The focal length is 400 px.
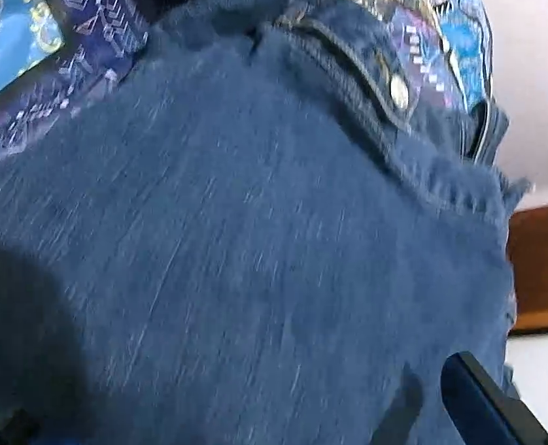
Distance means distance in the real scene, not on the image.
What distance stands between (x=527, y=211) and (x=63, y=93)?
241.8 centimetres

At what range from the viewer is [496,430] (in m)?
0.07

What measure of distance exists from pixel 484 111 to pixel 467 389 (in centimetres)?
25.3

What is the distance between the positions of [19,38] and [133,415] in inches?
6.14

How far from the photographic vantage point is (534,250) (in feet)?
6.06

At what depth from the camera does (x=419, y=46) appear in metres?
0.30

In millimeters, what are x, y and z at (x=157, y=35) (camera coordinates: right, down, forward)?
(-46, -75, 143)

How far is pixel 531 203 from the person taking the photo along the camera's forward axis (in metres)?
2.03

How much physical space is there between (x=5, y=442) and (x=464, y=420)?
111 mm

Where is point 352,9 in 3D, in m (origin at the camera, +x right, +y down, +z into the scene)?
(0.036, -0.100, 0.167)

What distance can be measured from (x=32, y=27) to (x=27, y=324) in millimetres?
135

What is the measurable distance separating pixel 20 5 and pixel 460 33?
0.56 meters

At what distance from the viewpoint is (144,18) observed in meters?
0.19

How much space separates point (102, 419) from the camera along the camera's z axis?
0.253 feet

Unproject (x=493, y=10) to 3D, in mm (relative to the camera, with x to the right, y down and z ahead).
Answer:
(848, -838, 1238)

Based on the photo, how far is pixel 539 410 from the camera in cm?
97.1

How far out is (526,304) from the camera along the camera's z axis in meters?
1.73

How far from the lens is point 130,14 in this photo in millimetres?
181
